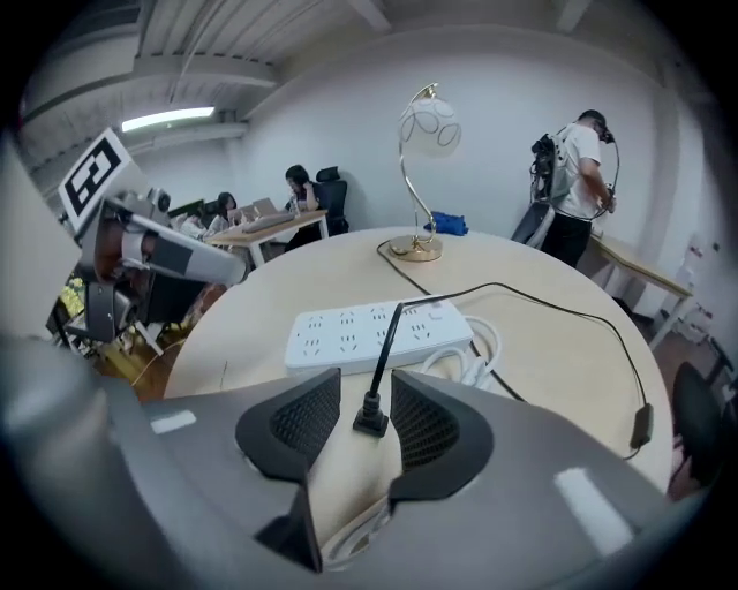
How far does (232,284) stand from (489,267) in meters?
0.47

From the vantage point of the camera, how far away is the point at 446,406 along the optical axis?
0.203 ft

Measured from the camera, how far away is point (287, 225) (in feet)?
3.59

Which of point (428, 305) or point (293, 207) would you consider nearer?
point (428, 305)

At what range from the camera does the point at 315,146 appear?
1.70 meters

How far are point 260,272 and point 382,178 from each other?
165.4cm

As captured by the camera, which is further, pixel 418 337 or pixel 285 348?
pixel 285 348

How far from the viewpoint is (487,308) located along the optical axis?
25.2 centimetres

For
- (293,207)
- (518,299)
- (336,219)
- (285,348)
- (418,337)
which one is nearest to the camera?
(418,337)

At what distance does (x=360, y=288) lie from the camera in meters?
0.33

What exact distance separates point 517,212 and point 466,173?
21.82 inches

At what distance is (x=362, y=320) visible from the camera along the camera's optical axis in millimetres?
214

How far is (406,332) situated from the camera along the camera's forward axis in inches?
7.60

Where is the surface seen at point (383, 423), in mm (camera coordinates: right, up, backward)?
(12, -114, -127)

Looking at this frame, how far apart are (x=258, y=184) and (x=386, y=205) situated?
2.34 m

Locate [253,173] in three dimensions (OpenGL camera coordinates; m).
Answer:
(-1.999, 2.020, -2.329)

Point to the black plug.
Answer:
(370, 418)

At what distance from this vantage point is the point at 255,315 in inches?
11.10
